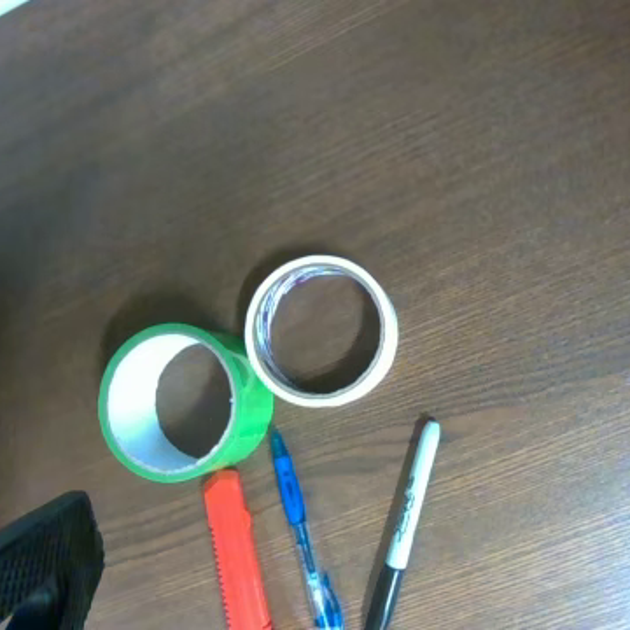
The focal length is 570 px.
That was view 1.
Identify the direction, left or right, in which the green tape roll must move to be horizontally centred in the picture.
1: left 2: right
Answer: 2
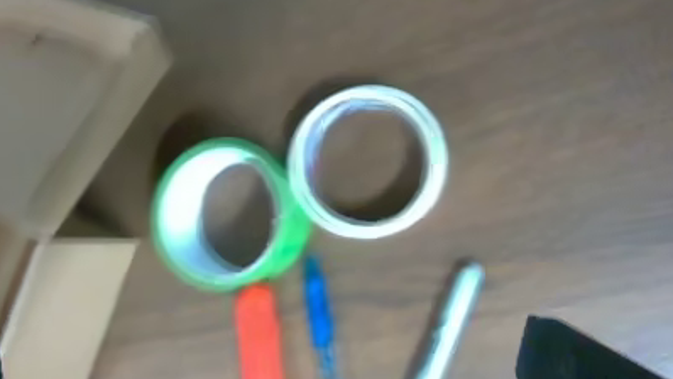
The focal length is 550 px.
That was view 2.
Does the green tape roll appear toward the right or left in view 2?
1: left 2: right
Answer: 1
